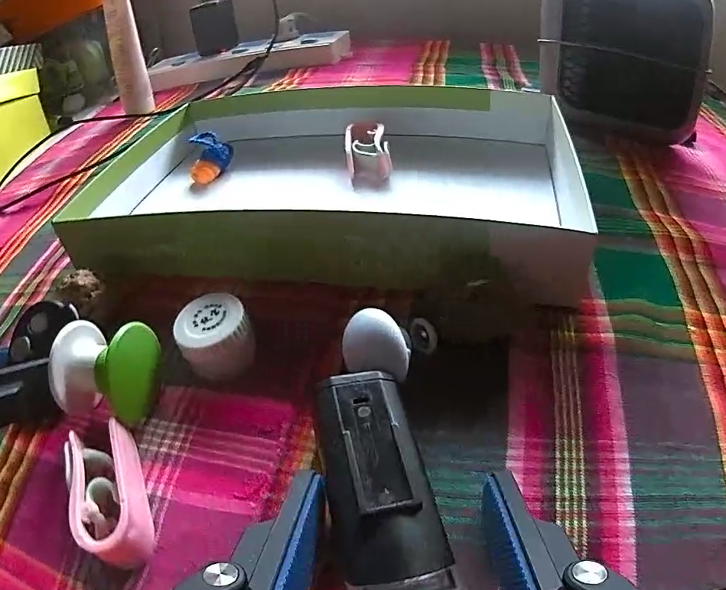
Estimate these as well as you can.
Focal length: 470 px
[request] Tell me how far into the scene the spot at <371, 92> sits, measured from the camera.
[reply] Estimated at 271 millimetres.
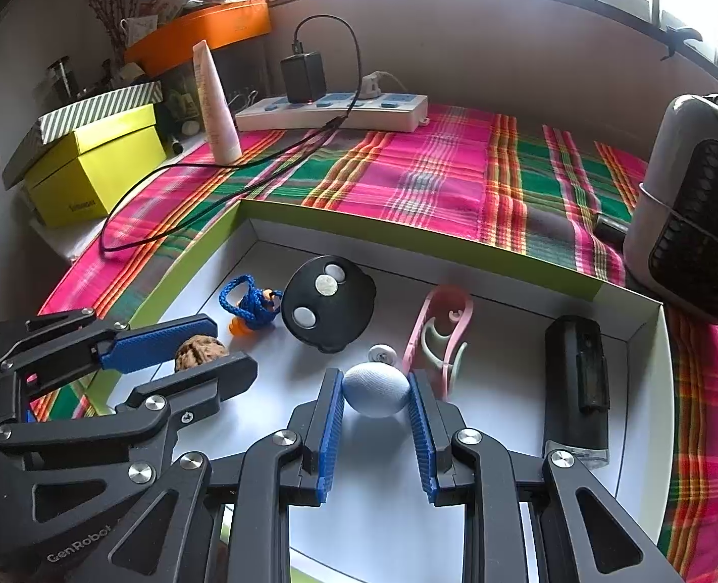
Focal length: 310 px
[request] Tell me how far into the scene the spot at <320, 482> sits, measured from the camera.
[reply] Estimated at 67 millimetres.
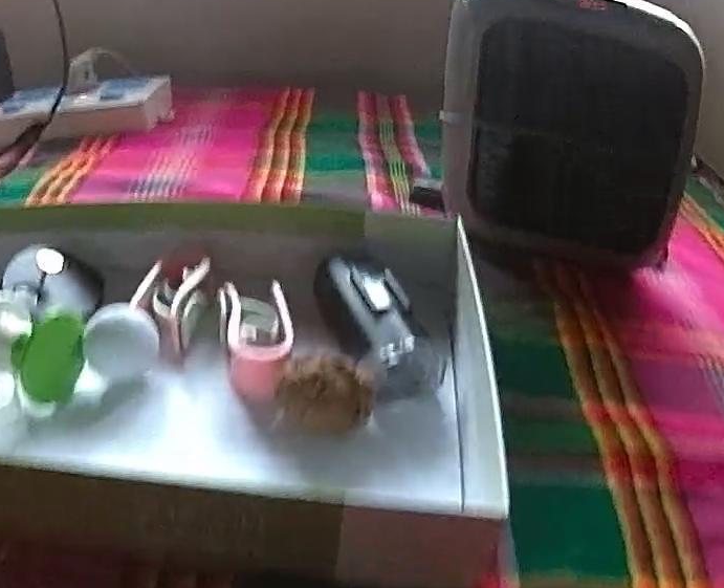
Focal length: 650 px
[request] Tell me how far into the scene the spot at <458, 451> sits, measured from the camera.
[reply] Estimated at 196 millimetres.
